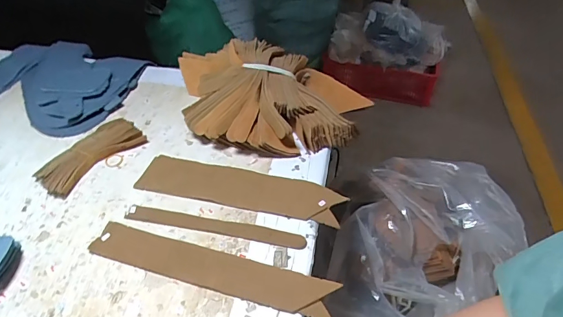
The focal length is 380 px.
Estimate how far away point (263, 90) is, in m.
0.506
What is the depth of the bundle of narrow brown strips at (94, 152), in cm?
48.0
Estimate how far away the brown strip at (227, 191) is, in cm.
45.0
